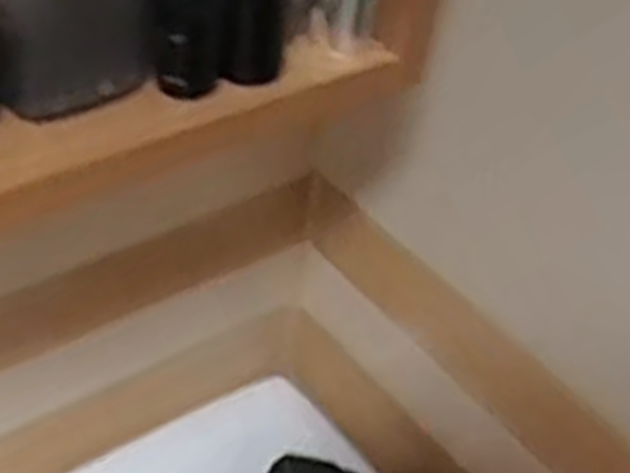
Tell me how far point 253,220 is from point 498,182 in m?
0.155

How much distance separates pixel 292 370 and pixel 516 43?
11.26 inches

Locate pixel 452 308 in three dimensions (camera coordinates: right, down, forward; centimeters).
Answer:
(6.8, 3.6, 55.5)

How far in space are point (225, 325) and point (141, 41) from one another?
0.344m

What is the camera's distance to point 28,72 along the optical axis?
327 millimetres

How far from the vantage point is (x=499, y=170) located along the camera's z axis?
516 mm

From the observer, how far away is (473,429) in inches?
22.49

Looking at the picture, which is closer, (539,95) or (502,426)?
(539,95)

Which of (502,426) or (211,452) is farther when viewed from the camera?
(211,452)

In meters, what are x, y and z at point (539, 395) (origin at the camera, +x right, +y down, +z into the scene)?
(0.105, 0.075, 0.525)

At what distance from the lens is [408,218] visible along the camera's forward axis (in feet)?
1.843

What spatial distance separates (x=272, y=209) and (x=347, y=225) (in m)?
0.046

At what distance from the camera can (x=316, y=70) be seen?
1.250 ft

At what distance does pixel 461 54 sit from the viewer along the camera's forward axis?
501 millimetres

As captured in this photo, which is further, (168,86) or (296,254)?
(296,254)

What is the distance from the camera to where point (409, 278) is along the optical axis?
57.5cm

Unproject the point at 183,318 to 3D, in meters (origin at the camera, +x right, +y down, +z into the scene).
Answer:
(-0.078, 0.049, 0.647)

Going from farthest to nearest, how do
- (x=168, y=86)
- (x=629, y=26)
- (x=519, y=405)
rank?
(x=519, y=405) > (x=629, y=26) > (x=168, y=86)

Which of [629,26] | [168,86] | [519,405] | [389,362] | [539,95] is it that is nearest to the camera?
[168,86]

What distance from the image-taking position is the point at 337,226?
60.3 centimetres

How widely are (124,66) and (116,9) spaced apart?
0.067ft

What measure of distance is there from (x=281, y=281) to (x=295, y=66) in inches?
11.45

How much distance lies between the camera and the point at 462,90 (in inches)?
20.08
